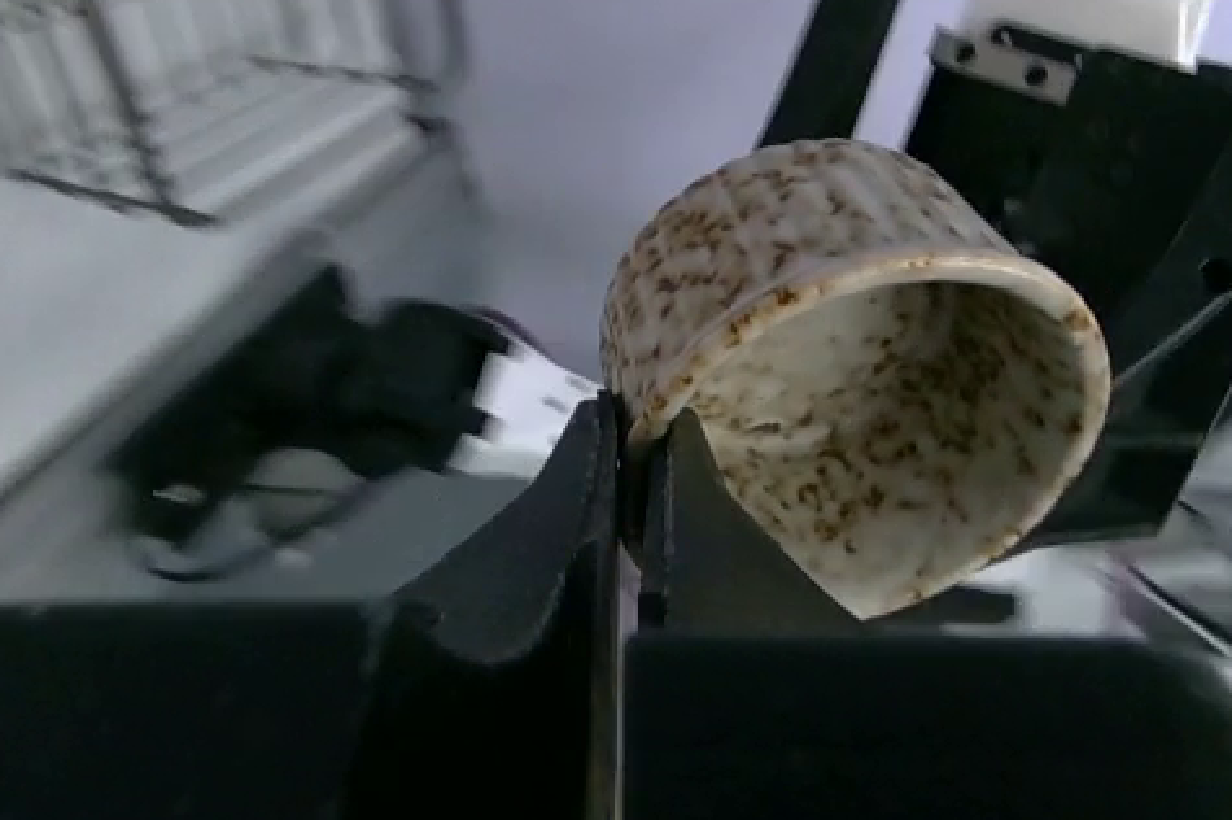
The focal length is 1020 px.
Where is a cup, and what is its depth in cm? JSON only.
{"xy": [859, 372], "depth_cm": 17.6}
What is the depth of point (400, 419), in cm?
50.8
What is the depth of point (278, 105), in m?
0.611
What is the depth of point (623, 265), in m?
0.152
